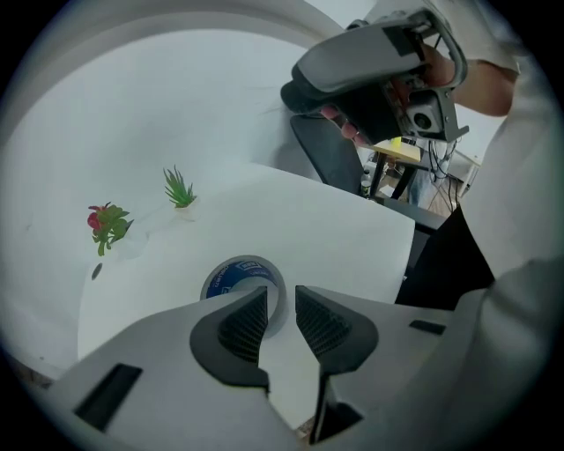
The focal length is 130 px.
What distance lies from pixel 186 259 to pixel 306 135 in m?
0.549

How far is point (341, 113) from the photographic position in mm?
89

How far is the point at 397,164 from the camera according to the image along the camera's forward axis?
1.725 m

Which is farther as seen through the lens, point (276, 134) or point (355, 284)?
point (276, 134)

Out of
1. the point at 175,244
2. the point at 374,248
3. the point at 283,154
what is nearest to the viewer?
the point at 374,248

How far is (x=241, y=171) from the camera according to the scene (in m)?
0.469

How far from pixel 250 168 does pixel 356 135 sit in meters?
0.441

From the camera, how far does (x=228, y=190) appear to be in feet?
1.213

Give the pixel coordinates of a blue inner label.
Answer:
(230, 275)

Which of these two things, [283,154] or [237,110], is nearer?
[237,110]

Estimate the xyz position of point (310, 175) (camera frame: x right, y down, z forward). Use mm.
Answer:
(193, -331, 866)

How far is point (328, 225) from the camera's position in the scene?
23.0 centimetres

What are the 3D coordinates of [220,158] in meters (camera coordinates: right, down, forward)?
(-0.234, -0.248, 0.449)

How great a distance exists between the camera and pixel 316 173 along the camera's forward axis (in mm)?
903

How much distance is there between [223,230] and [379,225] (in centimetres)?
29.7

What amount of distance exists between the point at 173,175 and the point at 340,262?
356mm

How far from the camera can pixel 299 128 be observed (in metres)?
0.434

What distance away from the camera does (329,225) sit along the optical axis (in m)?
0.229
